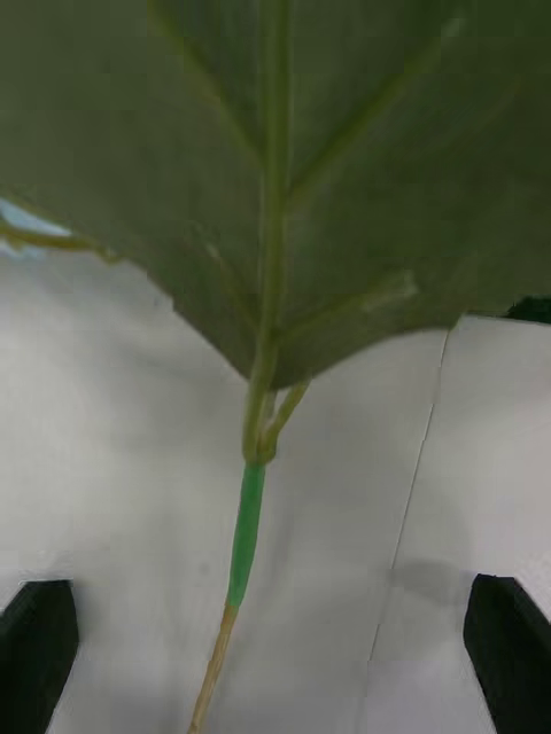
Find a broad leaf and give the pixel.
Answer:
(277, 172)

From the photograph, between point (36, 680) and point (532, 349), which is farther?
point (532, 349)

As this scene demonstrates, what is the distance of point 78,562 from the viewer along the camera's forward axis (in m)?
0.102

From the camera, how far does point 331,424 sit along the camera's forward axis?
0.342ft

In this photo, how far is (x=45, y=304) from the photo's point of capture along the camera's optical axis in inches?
3.84

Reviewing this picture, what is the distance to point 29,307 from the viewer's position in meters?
0.097

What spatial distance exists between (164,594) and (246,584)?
0.019 meters

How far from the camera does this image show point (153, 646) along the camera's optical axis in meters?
0.105

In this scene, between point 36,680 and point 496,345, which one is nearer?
point 36,680

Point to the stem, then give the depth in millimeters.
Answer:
(240, 539), 104 millimeters

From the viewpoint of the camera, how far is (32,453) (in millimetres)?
100

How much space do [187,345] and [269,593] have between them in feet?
0.201

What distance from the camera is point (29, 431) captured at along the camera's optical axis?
99mm

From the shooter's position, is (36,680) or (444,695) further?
(444,695)

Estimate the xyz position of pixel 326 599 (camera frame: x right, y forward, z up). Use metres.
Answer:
(0.013, 0.107, -0.056)

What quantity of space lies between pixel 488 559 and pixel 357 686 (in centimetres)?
4.5

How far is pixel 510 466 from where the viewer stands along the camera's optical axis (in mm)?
108

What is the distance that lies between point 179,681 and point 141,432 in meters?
0.061

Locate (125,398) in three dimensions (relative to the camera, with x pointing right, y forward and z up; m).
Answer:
(-0.033, 0.100, -0.007)
